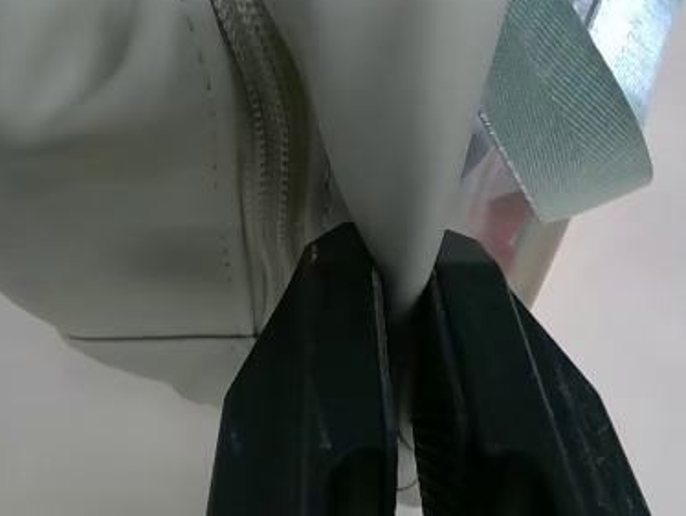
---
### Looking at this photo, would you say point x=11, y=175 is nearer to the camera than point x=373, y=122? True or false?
False

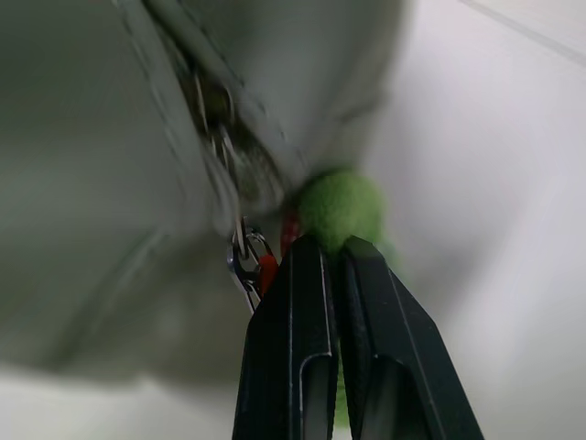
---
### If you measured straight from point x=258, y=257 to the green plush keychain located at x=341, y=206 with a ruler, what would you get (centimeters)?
Approximately 2.4 cm

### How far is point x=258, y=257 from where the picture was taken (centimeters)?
Approximately 9.0 cm

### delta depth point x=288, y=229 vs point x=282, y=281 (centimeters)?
Approximately 2.4 cm

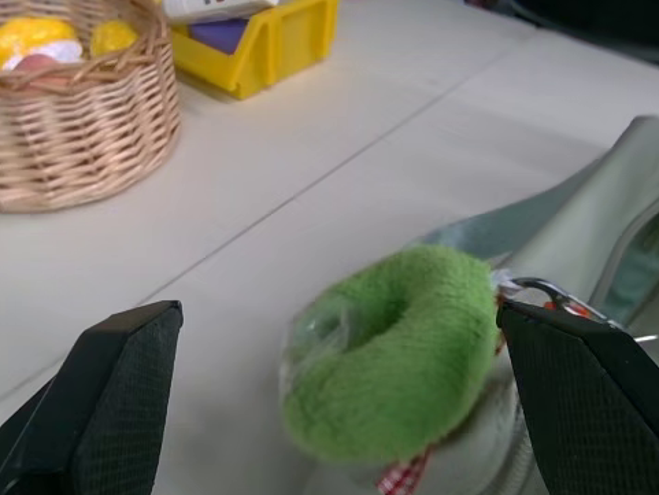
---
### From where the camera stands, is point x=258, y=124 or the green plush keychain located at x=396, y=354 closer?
The green plush keychain located at x=396, y=354

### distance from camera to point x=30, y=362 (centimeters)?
Approximately 26.8 cm

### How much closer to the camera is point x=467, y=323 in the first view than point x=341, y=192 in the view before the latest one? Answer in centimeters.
2.2 cm

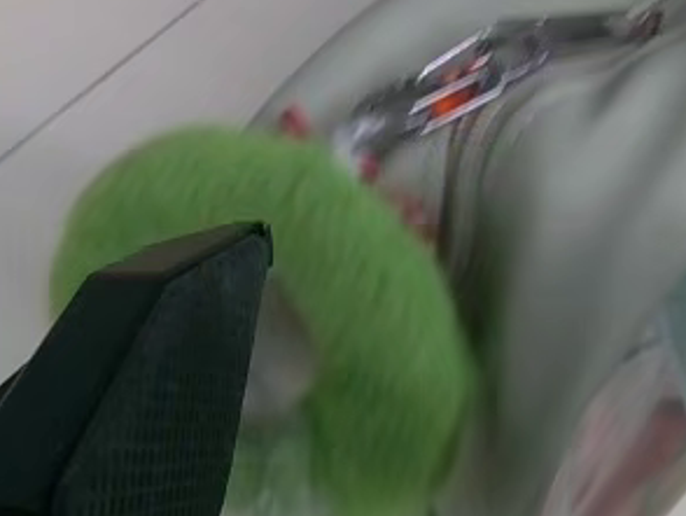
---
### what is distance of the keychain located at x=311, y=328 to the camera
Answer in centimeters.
Approximately 11.9 cm

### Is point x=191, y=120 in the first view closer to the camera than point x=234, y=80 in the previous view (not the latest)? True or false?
True

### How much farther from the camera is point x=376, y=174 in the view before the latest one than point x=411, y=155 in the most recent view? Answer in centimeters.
28.6 cm

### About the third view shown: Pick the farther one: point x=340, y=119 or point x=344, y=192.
Point x=340, y=119

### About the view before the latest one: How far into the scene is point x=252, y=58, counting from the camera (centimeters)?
Approximately 47.3 cm

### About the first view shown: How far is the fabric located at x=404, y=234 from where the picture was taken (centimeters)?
Approximately 7.5 cm

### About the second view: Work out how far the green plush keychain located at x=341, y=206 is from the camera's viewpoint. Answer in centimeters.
Approximately 8.9 cm

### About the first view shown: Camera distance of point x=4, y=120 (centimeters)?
Approximately 9.0 cm

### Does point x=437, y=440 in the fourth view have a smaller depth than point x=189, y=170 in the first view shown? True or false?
False

